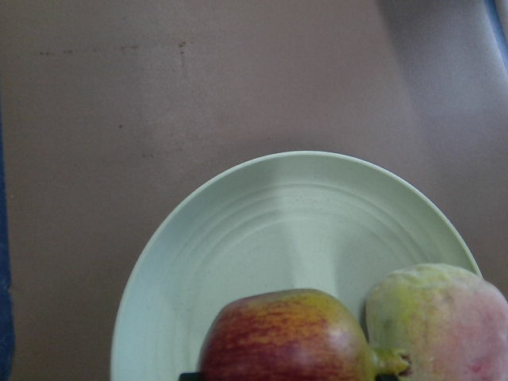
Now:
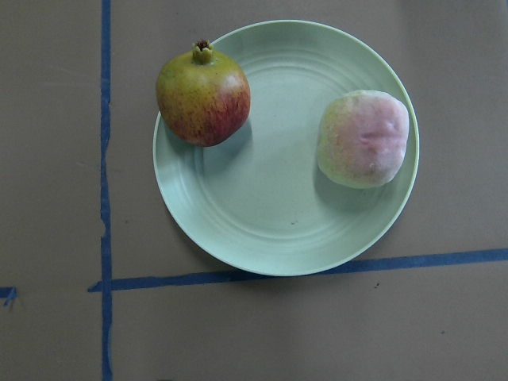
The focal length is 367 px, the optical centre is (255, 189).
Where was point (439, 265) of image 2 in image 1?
out of view
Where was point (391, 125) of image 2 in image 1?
[505, 336]
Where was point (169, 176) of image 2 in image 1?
out of view
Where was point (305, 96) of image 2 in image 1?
[328, 251]
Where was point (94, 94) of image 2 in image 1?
out of view
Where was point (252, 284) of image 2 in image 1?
out of view
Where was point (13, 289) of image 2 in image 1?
out of view
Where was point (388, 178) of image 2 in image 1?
out of view
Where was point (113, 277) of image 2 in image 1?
out of view
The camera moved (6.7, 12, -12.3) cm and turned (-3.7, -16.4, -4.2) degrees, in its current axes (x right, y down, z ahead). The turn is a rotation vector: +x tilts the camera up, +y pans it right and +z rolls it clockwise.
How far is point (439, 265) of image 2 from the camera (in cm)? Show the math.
Same point in image 1: out of view, so can't triangulate
Depth by eye ≈ 31.9 cm
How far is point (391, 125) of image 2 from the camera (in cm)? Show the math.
Same point in image 1: (505, 336)
Lens distortion: small
Without the rotation = (505, 336) rotated by (3.7, 16.4, 4.2) degrees = (675, 374)
Parallax in x = 675 − 391 = 284 px
Pixels from centre = 675 − 255 = 420 px
Depth = (focal length × move right − pixels from centre × move ahead) / parallax = (367 × 6.7 − 420 × (-12.3)) / 284 = (2458.9 − (-5166)) / 284 = 7624.9 / 284 = 26.8 cm
